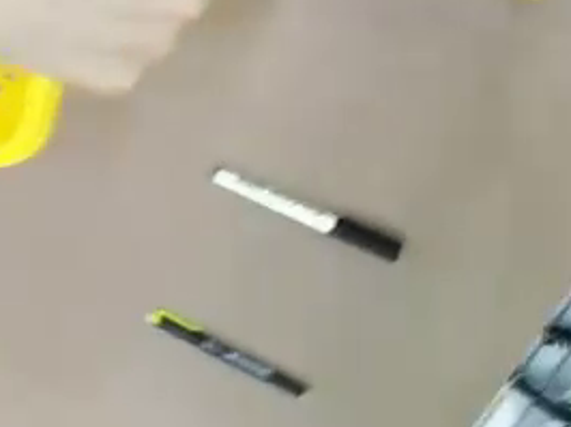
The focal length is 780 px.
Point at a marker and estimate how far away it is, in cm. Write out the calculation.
Location: (329, 224)
Edges: (214, 176), (399, 250)
Size in the image = sqrt((399 - 214)^2 + (250 - 176)^2) = 199 px
Physical size ≈ 13.4 cm
Depth = focal length * physical size / size in the image = 780 * 13.4 / 199 = 52.5 cm
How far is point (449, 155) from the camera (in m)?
0.49
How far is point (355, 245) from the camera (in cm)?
52.4
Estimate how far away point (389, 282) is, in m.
0.54
